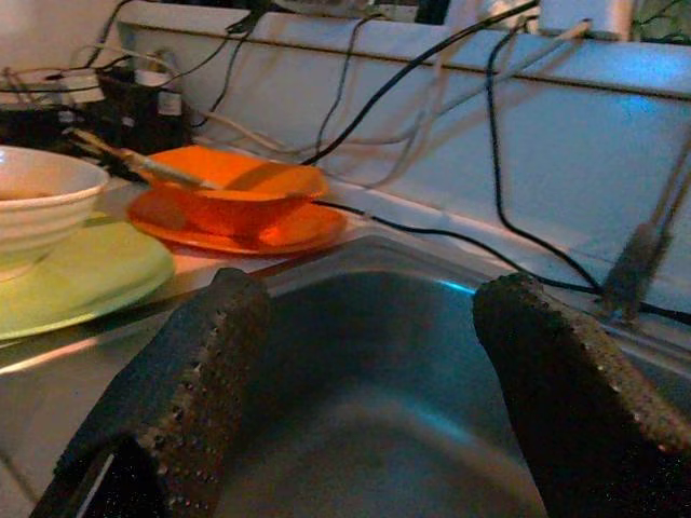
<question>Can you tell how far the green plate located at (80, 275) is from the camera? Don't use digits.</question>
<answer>Twenty-nine centimetres.</answer>
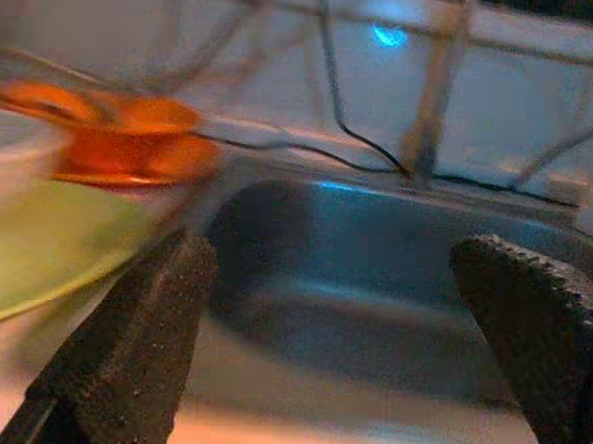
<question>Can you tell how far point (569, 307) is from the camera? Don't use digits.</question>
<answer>Six centimetres.</answer>
